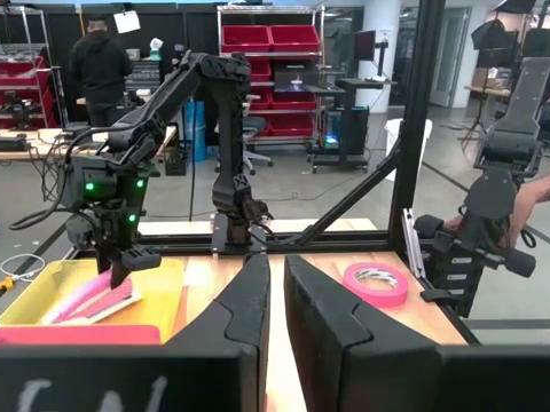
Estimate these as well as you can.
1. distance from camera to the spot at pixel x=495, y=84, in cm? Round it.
That's 485 cm.
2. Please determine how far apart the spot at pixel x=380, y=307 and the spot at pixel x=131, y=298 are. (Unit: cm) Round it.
That's roughly 45 cm.
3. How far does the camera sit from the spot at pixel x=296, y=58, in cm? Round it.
The camera is 380 cm from the spot at pixel x=296, y=58.
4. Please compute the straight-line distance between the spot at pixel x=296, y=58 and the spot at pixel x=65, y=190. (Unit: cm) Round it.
365 cm
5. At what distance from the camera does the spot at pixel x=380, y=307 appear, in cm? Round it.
Roughly 68 cm.
